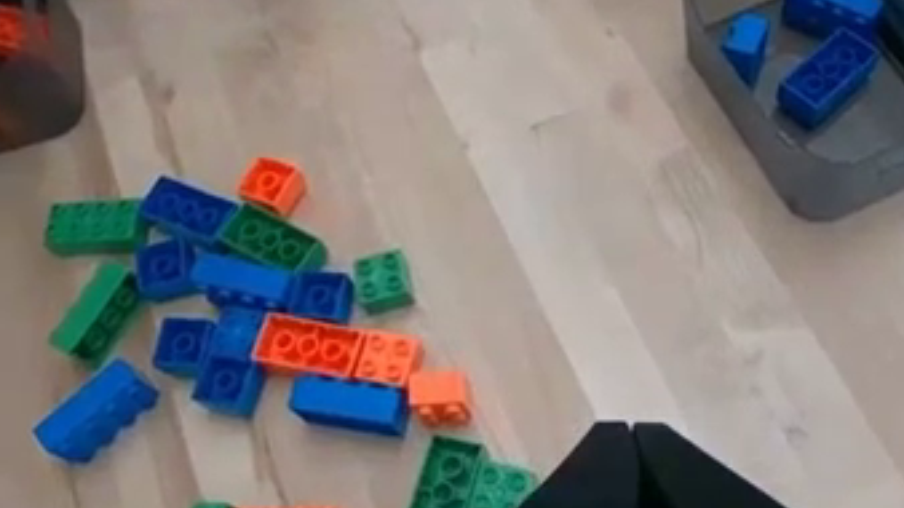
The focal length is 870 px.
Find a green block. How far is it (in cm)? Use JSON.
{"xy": [97, 322], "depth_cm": 54.0}
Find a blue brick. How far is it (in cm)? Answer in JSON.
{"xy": [822, 84], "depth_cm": 56.8}
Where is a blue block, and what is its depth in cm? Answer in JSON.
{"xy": [113, 399], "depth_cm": 51.6}
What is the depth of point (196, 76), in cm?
65.0
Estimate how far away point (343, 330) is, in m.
0.530
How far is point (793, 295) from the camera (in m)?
0.539
